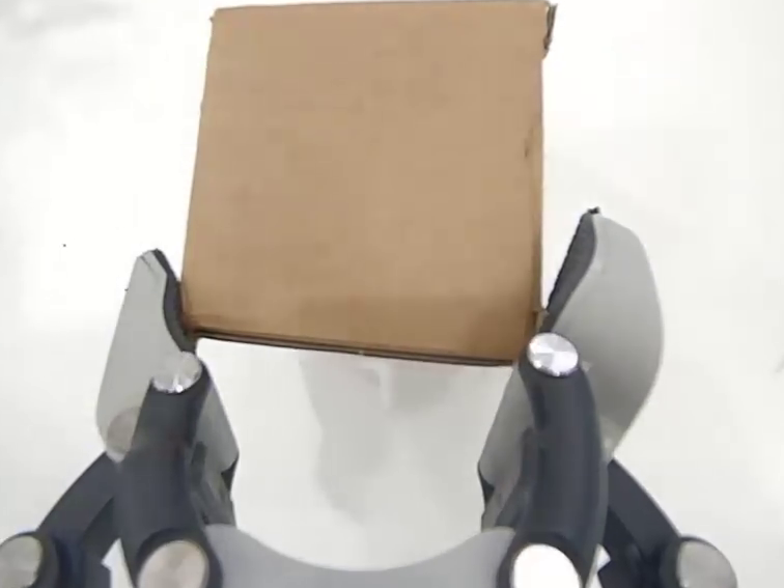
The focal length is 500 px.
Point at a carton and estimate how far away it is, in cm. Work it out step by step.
Pixel: (367, 180)
Opposite edges: (359, 354), (374, 1)
Span in pixels = sqrt((374 - 359)**2 + (354 - 1)**2) = 353 px
Actual span ~ 7.7 cm
Distance = focal length * actual span / span in pixels = 500 * 7.7 / 353 = 10.9 cm
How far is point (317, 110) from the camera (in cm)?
10.9
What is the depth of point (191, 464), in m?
0.074
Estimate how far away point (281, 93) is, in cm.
11.1
